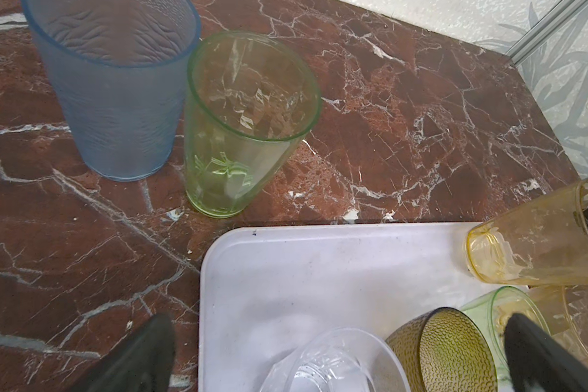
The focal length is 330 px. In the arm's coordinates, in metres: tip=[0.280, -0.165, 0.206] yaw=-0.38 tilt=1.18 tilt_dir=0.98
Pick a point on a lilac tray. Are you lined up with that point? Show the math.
Lilac tray: pixel (281, 277)
Spot straight below the gripper: (213, 384)
Offset right in the picture ≈ 0.040 m
Offset up in the picture ≈ 0.074 m
Picture right, in the arm's axes = (cos(yaw), sin(yaw)) = (cos(-0.38), sin(-0.38)) = (0.929, -0.371)
Picture up, in the arm's axes = (-sin(yaw), cos(yaw)) = (0.371, 0.929)
Move = offset right × picture right + offset up × picture up = 0.040 × (0.929, -0.371) + 0.074 × (0.371, 0.929) = (0.065, 0.054) m
Goal = tip + move = (0.280, -0.165) + (0.065, 0.054) = (0.345, -0.111) m
Length of the move = √(0.065² + 0.054²) = 0.085 m
Lined up (within 0.02 m)? 0.085 ≥ 0.02, so no
